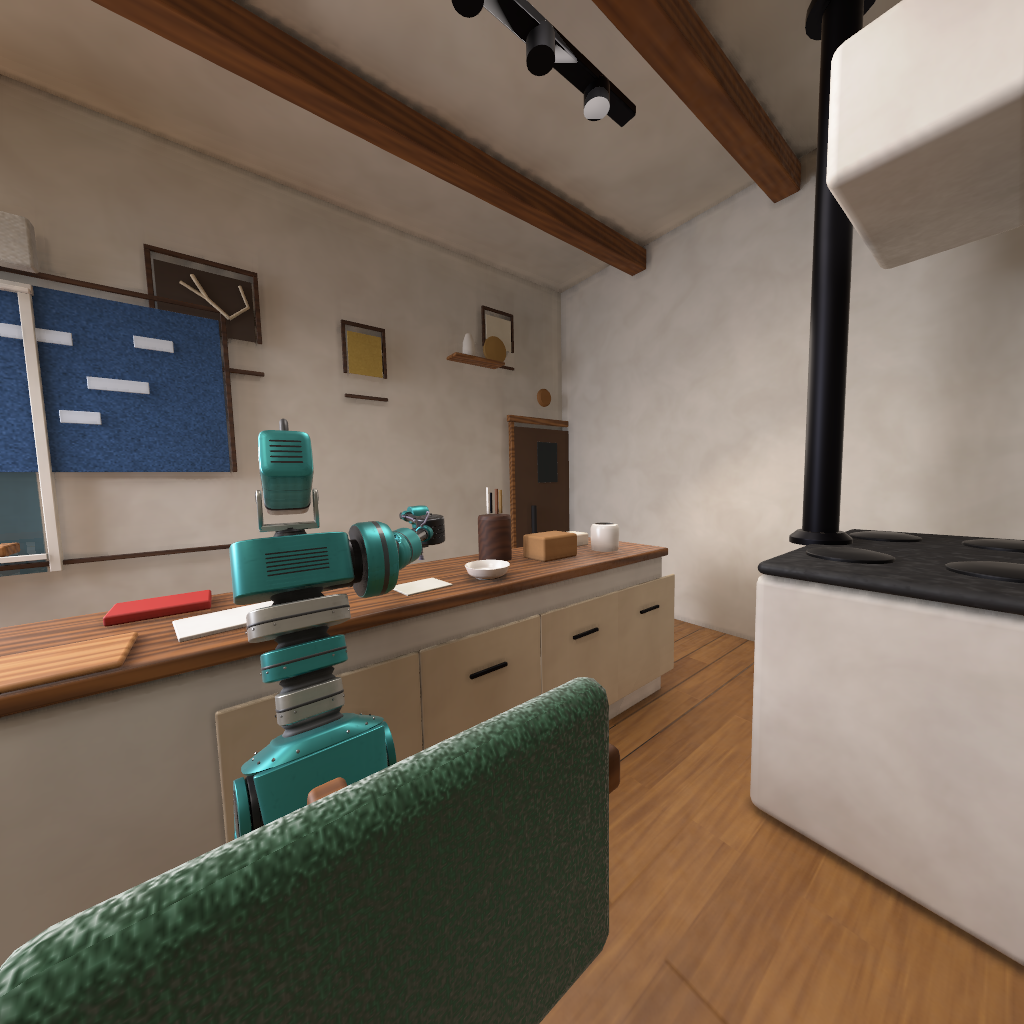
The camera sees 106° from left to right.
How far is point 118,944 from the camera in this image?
191mm

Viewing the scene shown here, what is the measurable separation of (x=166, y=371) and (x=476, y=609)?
2540mm

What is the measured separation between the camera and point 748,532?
304.3cm

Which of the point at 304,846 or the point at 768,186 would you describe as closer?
the point at 304,846

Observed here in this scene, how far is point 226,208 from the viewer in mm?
2587

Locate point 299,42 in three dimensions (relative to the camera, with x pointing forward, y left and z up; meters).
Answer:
(1.843, 1.023, 2.261)

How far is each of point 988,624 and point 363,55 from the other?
11.299 feet

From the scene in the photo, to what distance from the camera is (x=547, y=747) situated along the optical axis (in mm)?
356

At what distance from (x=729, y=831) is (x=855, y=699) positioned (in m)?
0.68

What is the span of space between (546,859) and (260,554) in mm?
712

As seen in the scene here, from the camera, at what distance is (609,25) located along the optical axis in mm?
1845

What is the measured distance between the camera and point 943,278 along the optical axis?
2.16 m

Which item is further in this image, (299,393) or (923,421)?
(299,393)

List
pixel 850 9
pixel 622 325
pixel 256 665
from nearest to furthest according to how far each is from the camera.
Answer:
pixel 256 665 < pixel 850 9 < pixel 622 325

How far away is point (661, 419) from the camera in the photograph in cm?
357.1

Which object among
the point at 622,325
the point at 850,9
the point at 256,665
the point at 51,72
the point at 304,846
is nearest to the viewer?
the point at 304,846

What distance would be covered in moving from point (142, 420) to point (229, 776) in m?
2.35

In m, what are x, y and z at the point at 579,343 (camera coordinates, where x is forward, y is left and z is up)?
(4.297, -0.758, 1.892)

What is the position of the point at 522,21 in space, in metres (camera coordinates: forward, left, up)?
(1.504, -0.041, 1.928)

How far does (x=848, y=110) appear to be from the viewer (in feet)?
4.11

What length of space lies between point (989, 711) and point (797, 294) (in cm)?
275.4

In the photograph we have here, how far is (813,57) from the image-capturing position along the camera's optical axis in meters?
2.00

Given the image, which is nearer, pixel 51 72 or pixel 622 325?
pixel 51 72
